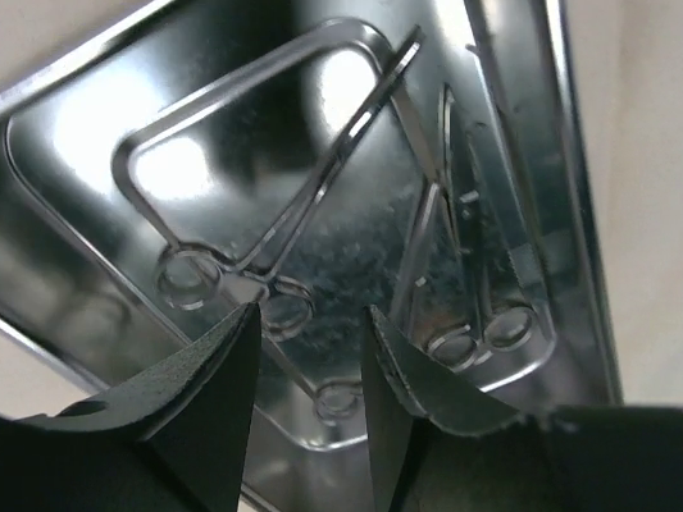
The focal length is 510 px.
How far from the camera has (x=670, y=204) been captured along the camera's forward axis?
0.655 feet

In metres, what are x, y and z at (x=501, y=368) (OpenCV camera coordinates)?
(0.079, 0.055, 0.250)

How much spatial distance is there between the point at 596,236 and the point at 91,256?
6.46 inches

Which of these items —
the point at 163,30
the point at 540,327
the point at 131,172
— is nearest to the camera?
the point at 163,30

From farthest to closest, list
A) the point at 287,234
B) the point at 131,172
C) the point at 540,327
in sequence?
the point at 540,327 > the point at 287,234 > the point at 131,172

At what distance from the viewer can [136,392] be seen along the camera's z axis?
0.267 ft

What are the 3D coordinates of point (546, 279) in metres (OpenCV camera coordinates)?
(0.087, 0.010, 0.215)

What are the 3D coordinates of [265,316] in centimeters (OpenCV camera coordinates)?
(-3.1, 2.5, 20.5)

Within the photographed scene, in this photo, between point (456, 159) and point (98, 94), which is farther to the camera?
point (456, 159)

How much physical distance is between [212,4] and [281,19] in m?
0.019

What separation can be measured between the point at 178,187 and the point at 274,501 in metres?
0.147

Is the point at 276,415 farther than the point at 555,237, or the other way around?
the point at 276,415

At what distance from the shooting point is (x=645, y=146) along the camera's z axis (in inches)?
7.11

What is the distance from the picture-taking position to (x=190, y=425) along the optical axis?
74 mm

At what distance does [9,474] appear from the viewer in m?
0.038

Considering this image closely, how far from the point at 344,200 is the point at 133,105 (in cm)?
7.3

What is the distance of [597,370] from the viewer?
0.664ft

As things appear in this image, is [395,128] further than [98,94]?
Yes

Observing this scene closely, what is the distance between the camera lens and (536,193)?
18.6 cm

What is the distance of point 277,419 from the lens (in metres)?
0.248

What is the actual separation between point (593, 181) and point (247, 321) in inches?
5.44

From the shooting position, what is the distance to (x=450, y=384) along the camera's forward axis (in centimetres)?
8.7

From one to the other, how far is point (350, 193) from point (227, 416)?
0.095 metres
